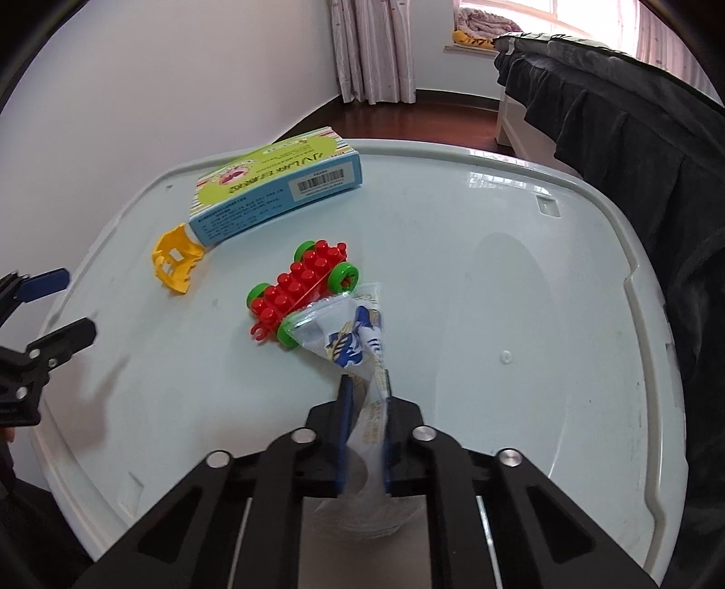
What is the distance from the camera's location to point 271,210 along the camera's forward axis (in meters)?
0.192

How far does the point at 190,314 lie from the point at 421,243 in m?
0.159

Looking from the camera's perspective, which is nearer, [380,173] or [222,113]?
[380,173]

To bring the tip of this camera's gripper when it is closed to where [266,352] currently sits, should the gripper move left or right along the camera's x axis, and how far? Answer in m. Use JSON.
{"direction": "left", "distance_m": 0.054}

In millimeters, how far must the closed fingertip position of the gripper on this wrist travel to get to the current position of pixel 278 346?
52

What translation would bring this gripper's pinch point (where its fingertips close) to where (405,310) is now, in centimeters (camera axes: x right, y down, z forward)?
(2.0, -3.9, 1.6)

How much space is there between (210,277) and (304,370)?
106 millimetres

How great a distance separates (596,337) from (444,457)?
0.129 metres

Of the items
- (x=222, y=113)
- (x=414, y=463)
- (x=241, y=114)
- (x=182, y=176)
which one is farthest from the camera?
(x=241, y=114)

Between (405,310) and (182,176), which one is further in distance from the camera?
(182,176)

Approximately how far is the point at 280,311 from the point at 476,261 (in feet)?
0.387

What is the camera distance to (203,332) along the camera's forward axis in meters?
0.150

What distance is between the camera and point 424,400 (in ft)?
0.389

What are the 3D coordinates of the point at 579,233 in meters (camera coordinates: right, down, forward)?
(0.172, -0.066, 0.167)

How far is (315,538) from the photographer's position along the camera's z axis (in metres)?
0.089

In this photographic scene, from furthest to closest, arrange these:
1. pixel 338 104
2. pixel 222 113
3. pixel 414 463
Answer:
pixel 338 104, pixel 222 113, pixel 414 463

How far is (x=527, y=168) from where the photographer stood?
0.686ft

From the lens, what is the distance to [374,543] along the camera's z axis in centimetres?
8.6

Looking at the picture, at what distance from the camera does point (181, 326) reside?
6.08 inches

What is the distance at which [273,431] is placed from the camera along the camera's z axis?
0.116 meters

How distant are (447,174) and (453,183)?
0.049 ft

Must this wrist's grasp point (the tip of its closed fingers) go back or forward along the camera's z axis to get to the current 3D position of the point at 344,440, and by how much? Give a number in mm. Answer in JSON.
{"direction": "back", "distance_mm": 49}

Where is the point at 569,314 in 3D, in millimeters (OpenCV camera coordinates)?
(120, 0, 132)

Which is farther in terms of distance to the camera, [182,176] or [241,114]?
[241,114]

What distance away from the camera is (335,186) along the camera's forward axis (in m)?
0.199

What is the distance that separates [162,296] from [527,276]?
0.257 m

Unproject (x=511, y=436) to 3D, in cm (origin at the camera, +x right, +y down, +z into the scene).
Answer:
(6.5, 5.4, 10.3)
